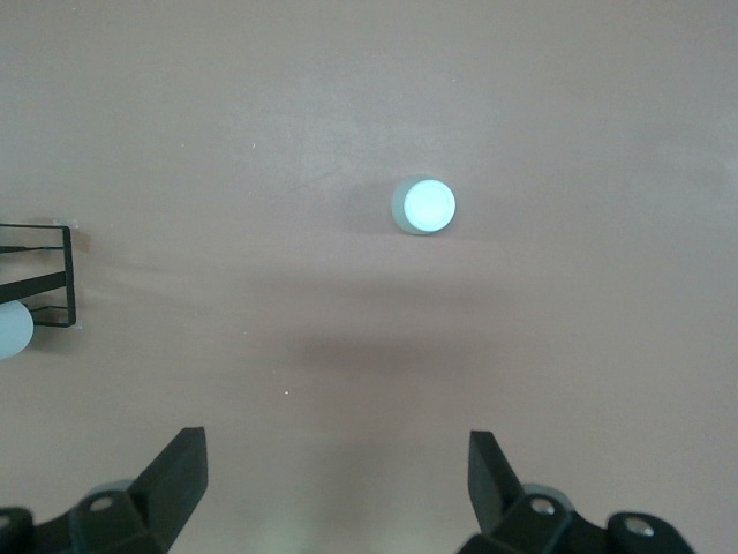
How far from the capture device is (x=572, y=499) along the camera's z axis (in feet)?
2.138

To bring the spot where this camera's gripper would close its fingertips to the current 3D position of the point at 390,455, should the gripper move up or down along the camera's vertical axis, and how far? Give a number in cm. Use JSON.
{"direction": "down", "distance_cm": 19.2}

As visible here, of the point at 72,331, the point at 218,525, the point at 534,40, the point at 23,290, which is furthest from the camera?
the point at 218,525

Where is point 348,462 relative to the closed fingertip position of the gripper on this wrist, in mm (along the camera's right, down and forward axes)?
(-22, 202, 471)

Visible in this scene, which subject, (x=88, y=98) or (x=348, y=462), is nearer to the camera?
(x=88, y=98)

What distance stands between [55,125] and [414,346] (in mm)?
533

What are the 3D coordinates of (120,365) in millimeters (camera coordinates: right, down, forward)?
(-343, 118, 604)

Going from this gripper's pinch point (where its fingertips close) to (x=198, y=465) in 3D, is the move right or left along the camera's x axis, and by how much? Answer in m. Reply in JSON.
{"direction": "left", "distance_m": 0.047}

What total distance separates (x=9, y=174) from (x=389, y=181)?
0.477 metres

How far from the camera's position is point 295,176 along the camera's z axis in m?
0.563

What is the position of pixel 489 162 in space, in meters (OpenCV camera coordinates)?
(0.149, -0.148, 0.565)

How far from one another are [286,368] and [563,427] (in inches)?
15.73

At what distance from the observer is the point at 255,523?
64.9cm

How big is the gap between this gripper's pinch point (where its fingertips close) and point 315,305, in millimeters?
435

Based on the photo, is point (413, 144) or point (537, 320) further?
point (537, 320)

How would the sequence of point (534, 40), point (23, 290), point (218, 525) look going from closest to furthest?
point (23, 290) → point (534, 40) → point (218, 525)

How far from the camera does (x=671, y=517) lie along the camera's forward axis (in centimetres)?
66.0

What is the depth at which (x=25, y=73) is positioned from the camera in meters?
0.535

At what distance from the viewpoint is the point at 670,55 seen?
1.790ft

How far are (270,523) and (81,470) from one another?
0.915ft

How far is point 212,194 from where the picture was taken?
564 mm

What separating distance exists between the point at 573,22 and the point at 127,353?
28.02 inches

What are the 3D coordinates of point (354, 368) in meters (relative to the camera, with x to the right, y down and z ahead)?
(-0.024, 0.123, 0.611)

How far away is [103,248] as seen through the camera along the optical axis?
0.575 meters

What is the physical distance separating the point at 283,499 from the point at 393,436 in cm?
18.7

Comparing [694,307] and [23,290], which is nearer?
[23,290]

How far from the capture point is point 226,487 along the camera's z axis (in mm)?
638
